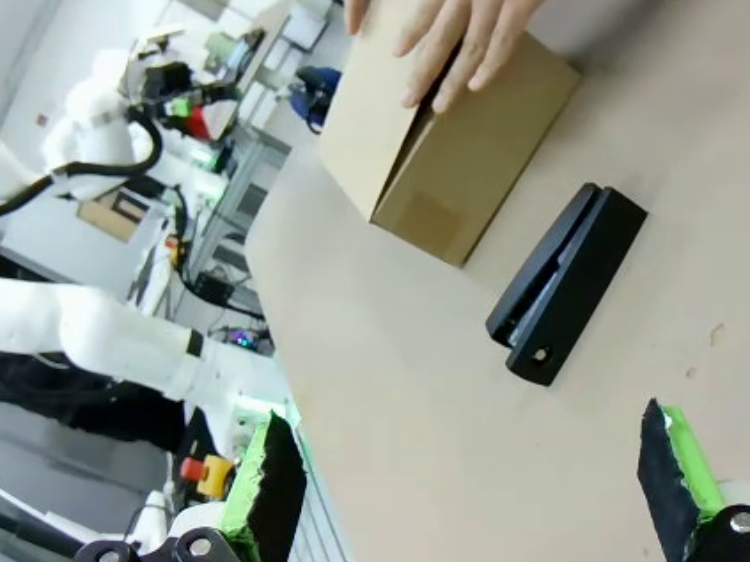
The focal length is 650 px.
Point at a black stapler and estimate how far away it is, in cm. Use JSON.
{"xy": [550, 300], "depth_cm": 36.2}
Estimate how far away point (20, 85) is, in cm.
495.4
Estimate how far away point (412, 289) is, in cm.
56.2
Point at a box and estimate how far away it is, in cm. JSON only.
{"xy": [428, 176], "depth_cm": 47.4}
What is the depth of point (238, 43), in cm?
243.8
